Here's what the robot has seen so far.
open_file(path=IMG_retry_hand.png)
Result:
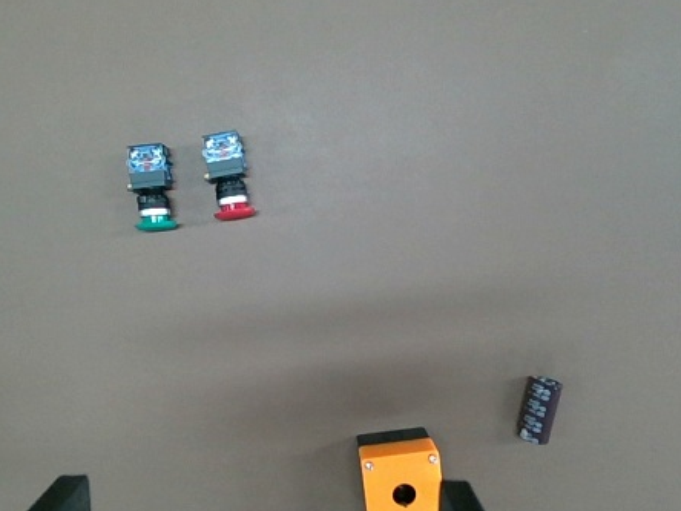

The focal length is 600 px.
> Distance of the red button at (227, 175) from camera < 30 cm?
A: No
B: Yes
A
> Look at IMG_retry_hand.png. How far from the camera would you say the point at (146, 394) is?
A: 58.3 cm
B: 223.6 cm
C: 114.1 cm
A
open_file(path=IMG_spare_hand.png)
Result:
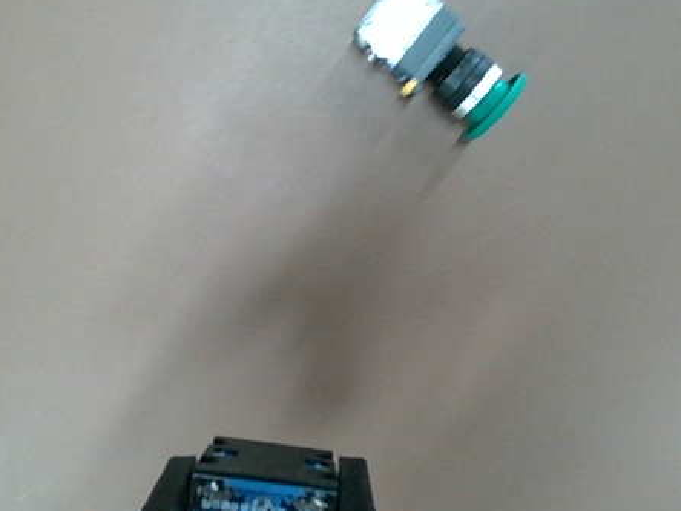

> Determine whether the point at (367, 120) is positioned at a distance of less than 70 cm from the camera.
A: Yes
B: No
A
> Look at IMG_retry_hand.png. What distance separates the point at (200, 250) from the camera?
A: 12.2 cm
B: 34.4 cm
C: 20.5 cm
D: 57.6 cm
D
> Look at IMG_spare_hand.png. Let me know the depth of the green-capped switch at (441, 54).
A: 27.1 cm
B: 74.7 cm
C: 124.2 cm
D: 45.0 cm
A
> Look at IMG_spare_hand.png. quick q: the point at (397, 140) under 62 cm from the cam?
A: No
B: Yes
B
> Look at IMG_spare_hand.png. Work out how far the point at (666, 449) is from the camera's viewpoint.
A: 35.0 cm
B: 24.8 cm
A
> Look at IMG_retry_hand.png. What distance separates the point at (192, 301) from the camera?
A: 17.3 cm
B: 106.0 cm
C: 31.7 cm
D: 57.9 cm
D
